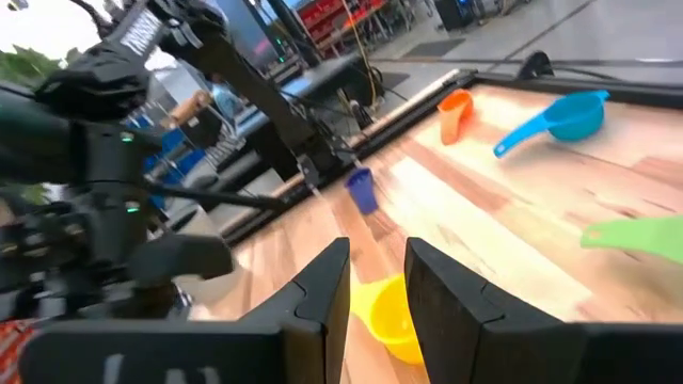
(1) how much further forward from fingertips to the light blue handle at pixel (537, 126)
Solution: Something like 34.6 centimetres.
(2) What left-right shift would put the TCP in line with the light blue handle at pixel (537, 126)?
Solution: 23.2 centimetres right, approximately.
